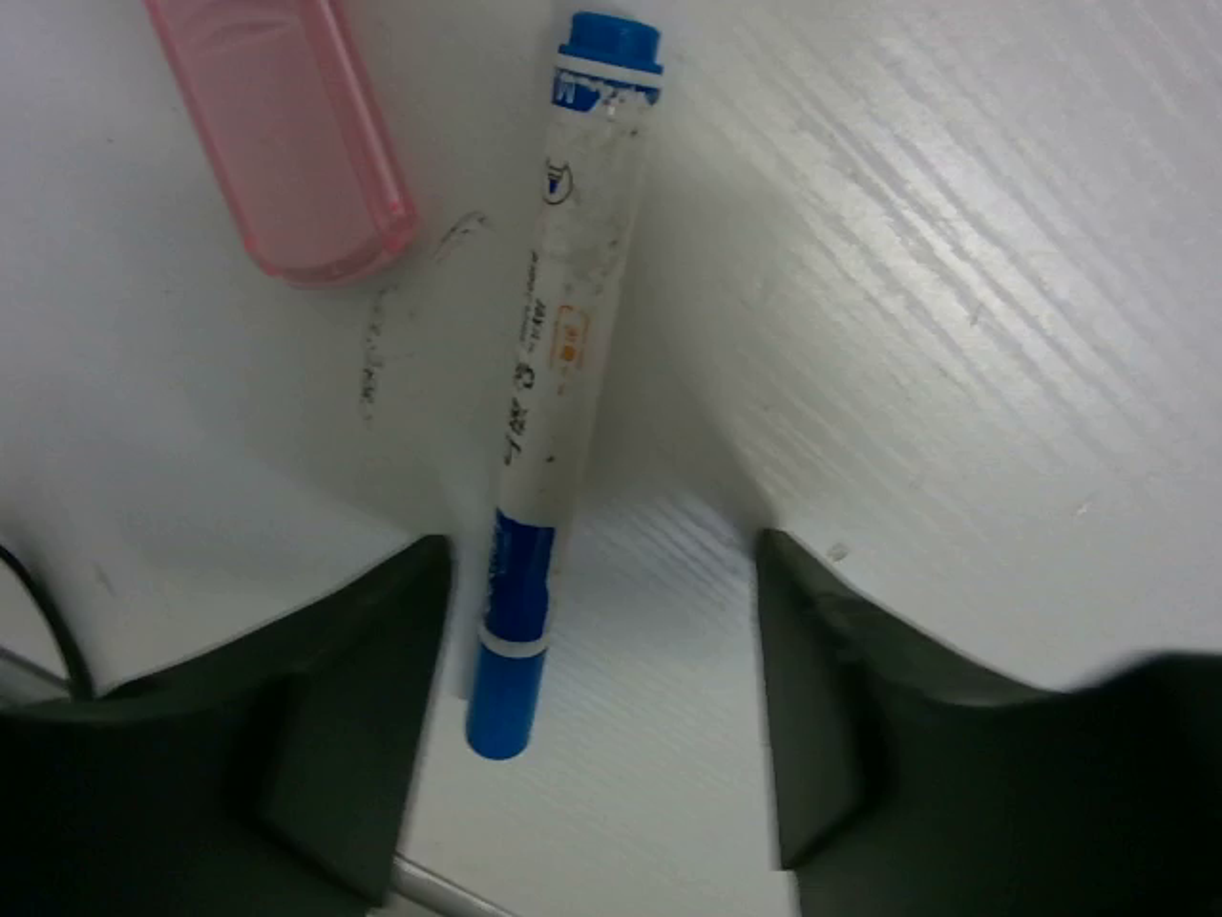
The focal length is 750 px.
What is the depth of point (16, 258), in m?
0.13
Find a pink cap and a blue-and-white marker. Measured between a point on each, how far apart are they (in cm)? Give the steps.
Pink cap: pixel (273, 85), depth: about 10.5 cm
Blue-and-white marker: pixel (608, 75), depth: about 10.3 cm
Offset in the image plane: about 4.8 cm
Depth offset = 10.5 - 10.3 = 0.2 cm
Distance = sqrt(offset in the image plane^2 + depth offset^2) = sqrt(4.8^2 + 0.2^2) = 4.8 cm
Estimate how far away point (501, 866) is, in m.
0.20
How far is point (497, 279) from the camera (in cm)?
12.7
